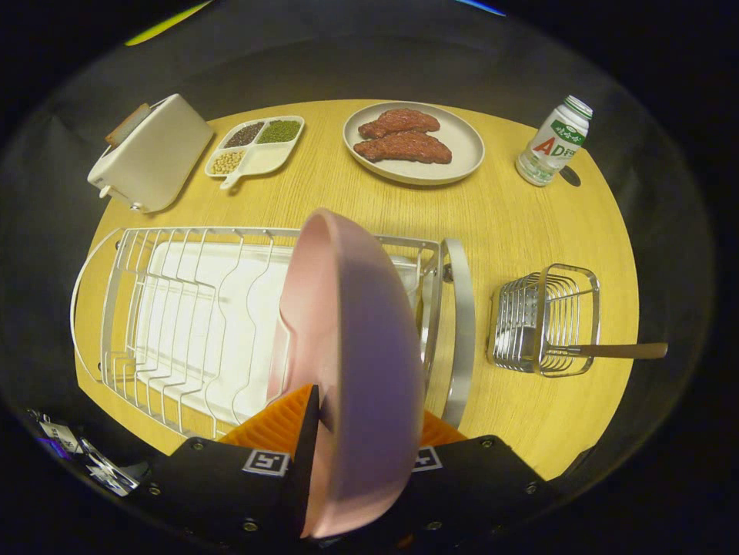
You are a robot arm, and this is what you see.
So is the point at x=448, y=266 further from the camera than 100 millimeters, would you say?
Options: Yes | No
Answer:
Yes
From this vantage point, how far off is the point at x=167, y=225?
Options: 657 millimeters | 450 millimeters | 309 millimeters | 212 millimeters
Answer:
309 millimeters
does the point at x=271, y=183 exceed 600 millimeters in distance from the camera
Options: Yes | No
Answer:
No
